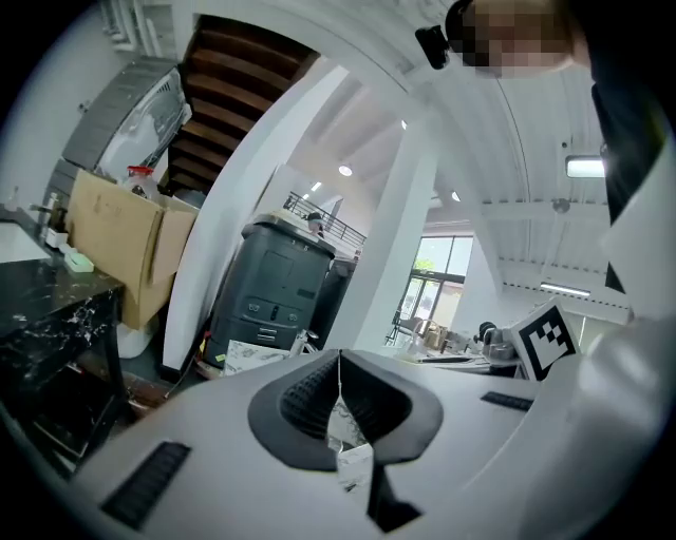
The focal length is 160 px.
How far does the surface at [242, 301] lie from the point of view of this shot? Use a full sentence.

The distance between the lens and the surface at [242, 301] is 74.9cm.

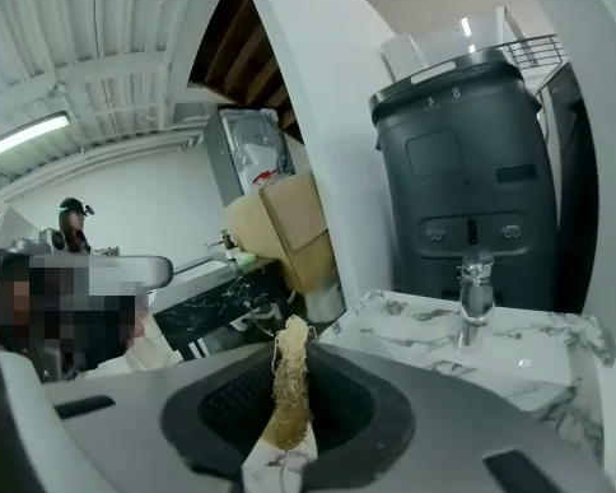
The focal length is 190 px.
How far does the surface at [154, 131] lie from the point of view of this shot? Use a full sentence.

The distance between the lens and the surface at [154, 131] is 222.8cm.

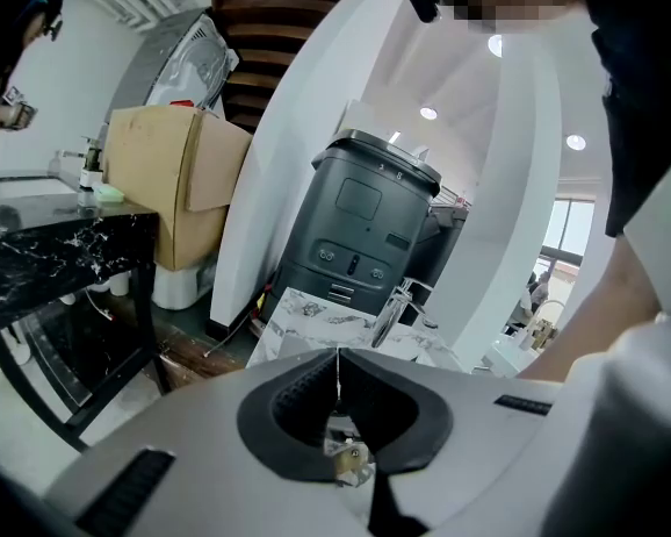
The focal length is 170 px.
How far does the surface at [351, 302] lie from the point of view of this shot? Use a full sentence.

The distance between the lens and the surface at [351, 302] is 75.4cm.

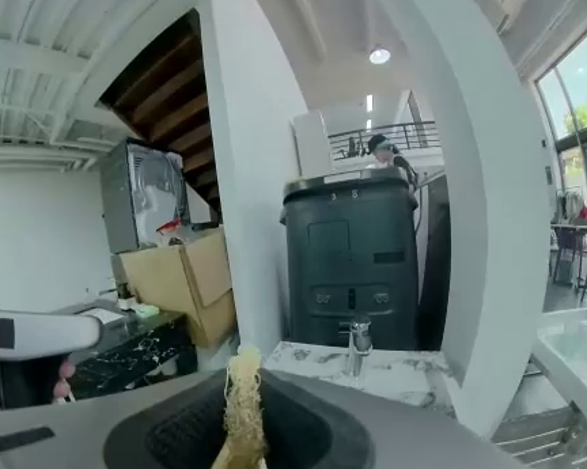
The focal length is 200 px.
How far does the surface at [353, 356] lie from the point of view of this shot? Use a full sentence.

The distance between the lens and the surface at [353, 356] is 44.2cm.

